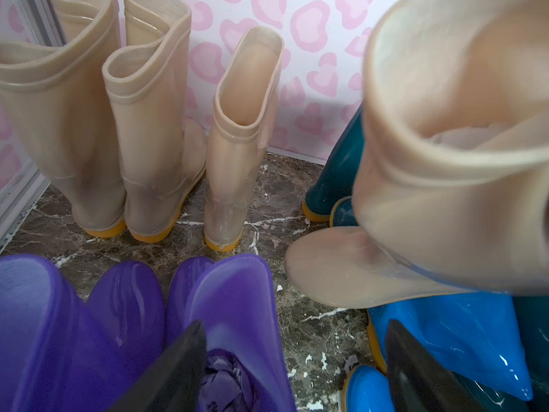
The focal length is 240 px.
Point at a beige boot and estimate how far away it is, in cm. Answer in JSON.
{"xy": [238, 181], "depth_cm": 24.4}
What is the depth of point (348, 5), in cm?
39.2
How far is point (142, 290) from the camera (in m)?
0.303
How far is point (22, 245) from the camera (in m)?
0.322
